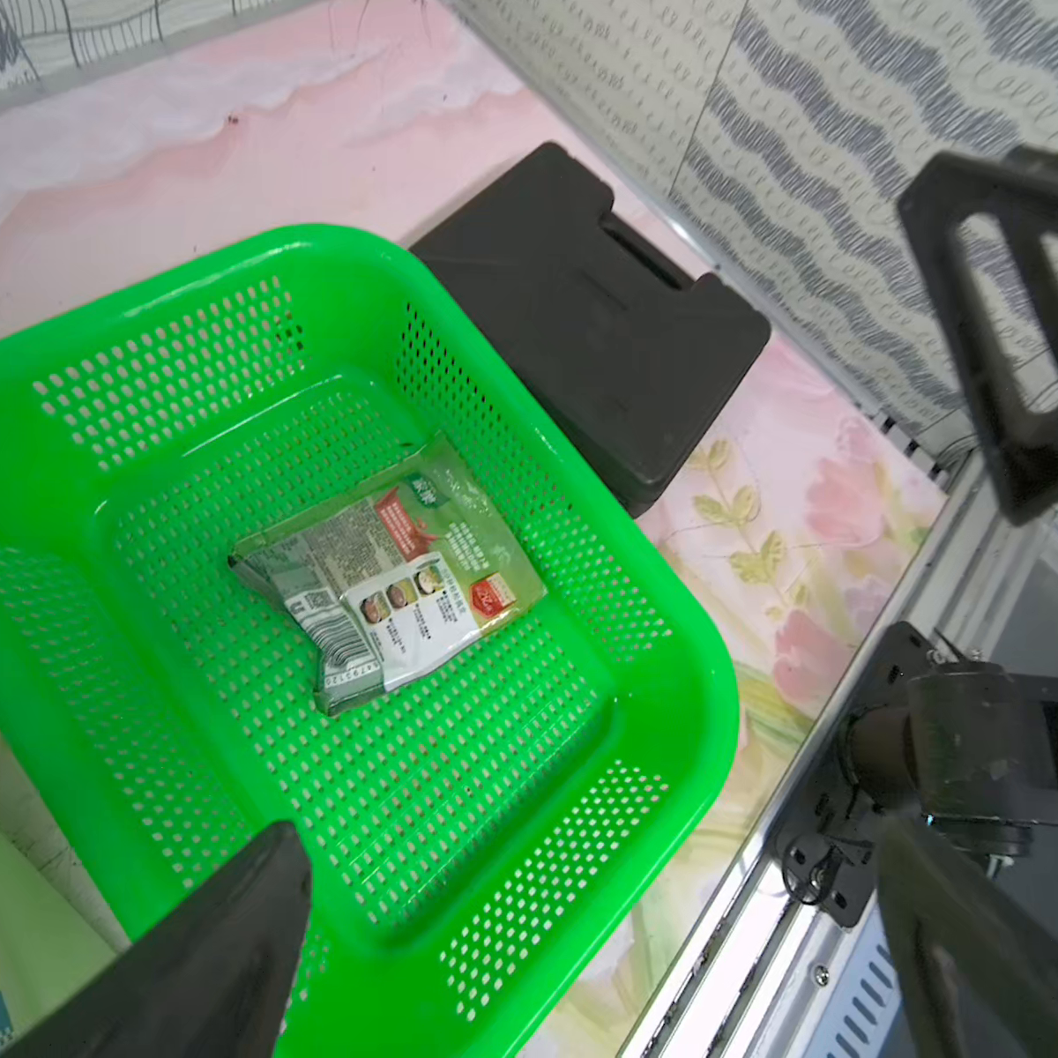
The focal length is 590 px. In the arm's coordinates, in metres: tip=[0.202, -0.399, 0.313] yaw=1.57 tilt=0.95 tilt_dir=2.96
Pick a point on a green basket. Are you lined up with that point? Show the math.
Green basket: pixel (495, 802)
Where the gripper would land if lowered straight down: (471, 836)
Gap right in the image ≈ 0.012 m
Gap up in the image ≈ 0.017 m
Image right, in the arm's axes = (cos(yaw), sin(yaw)) = (cos(1.57), sin(1.57)) = (0.001, 1.000)
Image up, in the arm's axes = (-sin(yaw), cos(yaw)) = (-1.000, 0.001)
Move = gap right × image right + gap up × image up = 0.012 × (0.001, 1.000) + 0.017 × (-1.000, 0.001) = (-0.017, 0.012) m
New position = tip + move = (0.202, -0.399) + (-0.017, 0.012) = (0.185, -0.387) m
Distance to move = √((-0.017)² + 0.012²) = 0.021 m
Lined up (within 0.02 m)? 0.021 ≥ 0.02, so no
